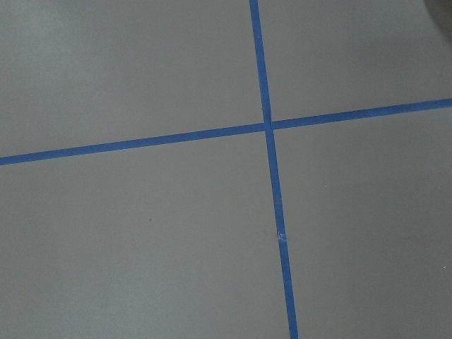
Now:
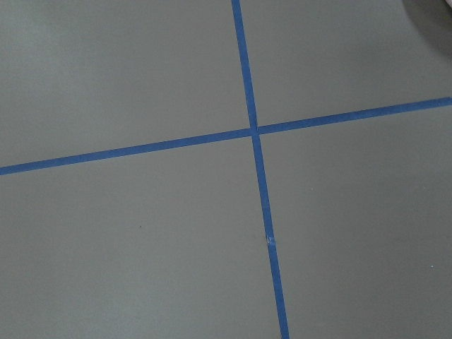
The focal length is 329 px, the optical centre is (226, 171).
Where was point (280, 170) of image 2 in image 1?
[293, 166]
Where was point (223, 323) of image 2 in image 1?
[231, 320]
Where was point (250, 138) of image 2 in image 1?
[263, 132]
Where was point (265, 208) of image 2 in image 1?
[277, 204]
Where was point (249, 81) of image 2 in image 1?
[264, 75]
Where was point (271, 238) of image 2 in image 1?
[282, 234]
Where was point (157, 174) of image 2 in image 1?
[168, 167]
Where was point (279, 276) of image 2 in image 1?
[289, 273]
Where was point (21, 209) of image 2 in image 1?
[29, 199]
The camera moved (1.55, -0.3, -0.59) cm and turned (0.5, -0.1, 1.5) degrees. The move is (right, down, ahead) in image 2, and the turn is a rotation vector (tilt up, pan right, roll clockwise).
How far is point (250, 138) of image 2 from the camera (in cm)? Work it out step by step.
Match in image 1: (263, 132)
Lens distortion: small
Corrected for the turn = (263, 132) rotated by (-0.5, 0.1, -1.5) degrees = (263, 134)
Shift in x = 263 - 250 = 13 px
Pixels from centre = 263 - 226 = 37 px
Depth = (focal length · move right - pixels from centre · move ahead) / shift = (329 · 1.55 - 37 · (-0.59)) / 13 = (509.95 - (-21.83)) / 13 = 531.78 / 13 = 40.9 cm
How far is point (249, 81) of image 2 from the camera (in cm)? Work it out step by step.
Match in image 1: (264, 75)
Lens distortion: small
Corrected for the turn = (264, 75) rotated by (-0.5, 0.1, -1.5) degrees = (262, 77)
Shift in x = 262 - 249 = 13 px
Pixels from centre = 262 - 226 = 36 px
Depth = (focal length · move right - pixels from centre · move ahead) / shift = (329 · 1.55 - 36 · (-0.59)) / 13 = (509.95 - (-21.24)) / 13 = 531.19 / 13 = 40.9 cm
